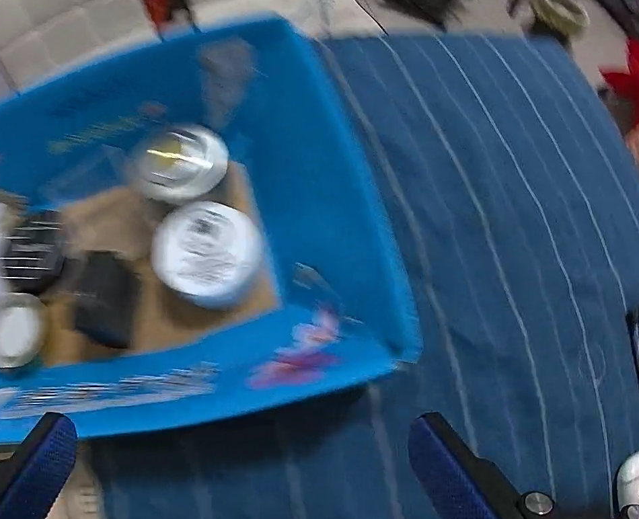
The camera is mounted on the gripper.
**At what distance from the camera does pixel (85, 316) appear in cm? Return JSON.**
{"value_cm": 23.7}

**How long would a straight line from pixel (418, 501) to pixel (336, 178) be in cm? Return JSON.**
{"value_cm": 22.5}

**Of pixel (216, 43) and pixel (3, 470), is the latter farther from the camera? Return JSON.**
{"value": false}

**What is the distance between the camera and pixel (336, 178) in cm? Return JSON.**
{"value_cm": 22.6}

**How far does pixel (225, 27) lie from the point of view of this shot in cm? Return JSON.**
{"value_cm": 25.7}

